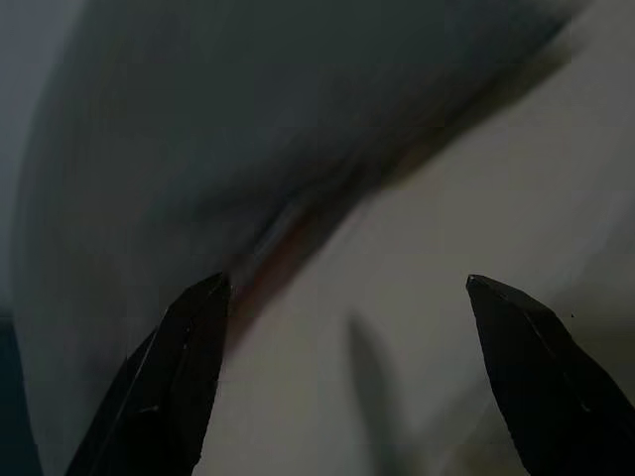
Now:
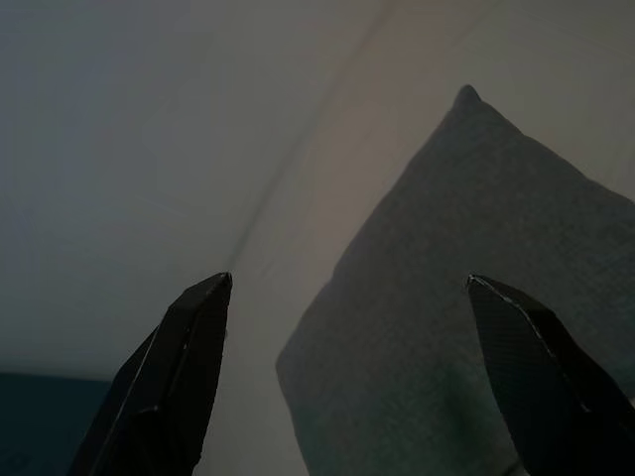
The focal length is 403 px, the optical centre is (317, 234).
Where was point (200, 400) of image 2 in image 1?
on the gripper
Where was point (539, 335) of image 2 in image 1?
on the gripper
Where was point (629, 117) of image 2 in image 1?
out of view
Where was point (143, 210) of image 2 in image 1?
out of view
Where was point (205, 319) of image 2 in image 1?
on the gripper
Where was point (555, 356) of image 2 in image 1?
on the gripper
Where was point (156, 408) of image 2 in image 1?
on the gripper
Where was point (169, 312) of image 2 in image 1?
on the gripper
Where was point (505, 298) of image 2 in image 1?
on the gripper
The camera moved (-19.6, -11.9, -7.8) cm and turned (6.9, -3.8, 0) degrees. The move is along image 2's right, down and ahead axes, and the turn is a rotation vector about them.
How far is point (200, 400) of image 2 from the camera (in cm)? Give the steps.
In image 1: it moves with the camera, so can't triangulate
Estimated depth: about 8.4 cm
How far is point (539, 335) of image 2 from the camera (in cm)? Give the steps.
In image 1: it moves with the camera, so can't triangulate
Estimated depth: about 8.0 cm
